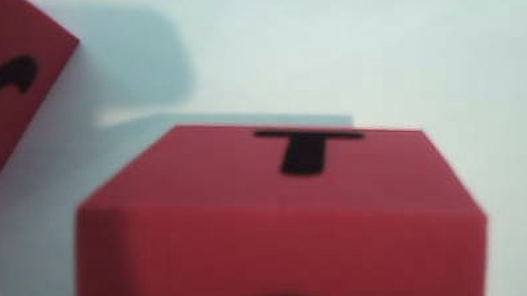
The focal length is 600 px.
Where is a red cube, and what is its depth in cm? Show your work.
Position in the image: (275, 257)
Edge pixels: (77, 255), (484, 255)
Apparent size = 484 − 77 = 407 px
Actual size ≈ 5.0 cm
Distance from the camera = focal length × actual size / apparent size = 600 × 5.0 / 407 = 7.4 cm
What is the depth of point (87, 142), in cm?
14.5
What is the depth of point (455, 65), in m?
0.166
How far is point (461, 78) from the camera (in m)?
0.165
